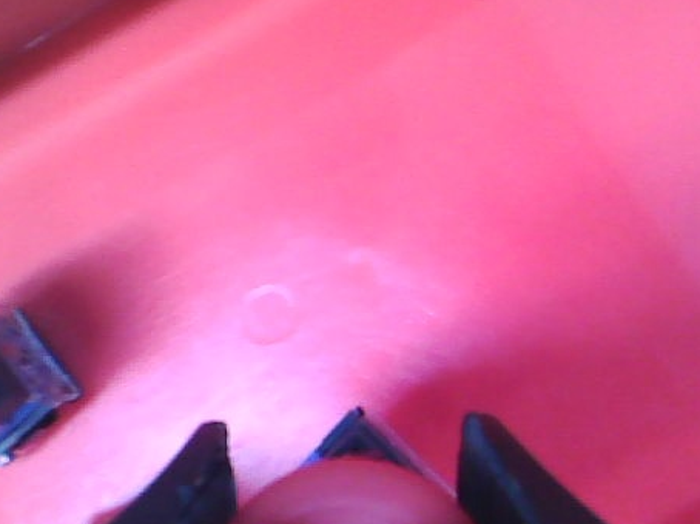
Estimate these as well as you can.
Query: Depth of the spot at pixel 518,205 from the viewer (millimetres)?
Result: 196 millimetres
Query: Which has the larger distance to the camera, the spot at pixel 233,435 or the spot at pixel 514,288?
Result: The spot at pixel 514,288
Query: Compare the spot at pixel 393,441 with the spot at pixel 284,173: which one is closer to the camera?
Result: The spot at pixel 393,441
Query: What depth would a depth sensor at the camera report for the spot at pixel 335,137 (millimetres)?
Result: 207 millimetres
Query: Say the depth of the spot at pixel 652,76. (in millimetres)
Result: 196 millimetres
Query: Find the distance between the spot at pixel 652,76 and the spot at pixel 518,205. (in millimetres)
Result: 47 millimetres
